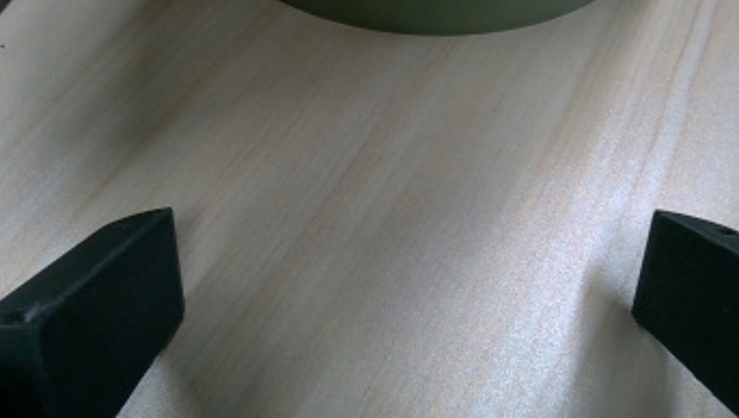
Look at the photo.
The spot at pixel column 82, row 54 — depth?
4.9 inches
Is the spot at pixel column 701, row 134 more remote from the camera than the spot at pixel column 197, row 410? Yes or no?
Yes
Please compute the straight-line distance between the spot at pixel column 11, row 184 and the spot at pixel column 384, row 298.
3.6 inches
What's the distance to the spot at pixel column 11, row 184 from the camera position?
4.2 inches
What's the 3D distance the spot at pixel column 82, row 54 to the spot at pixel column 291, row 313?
3.7 inches
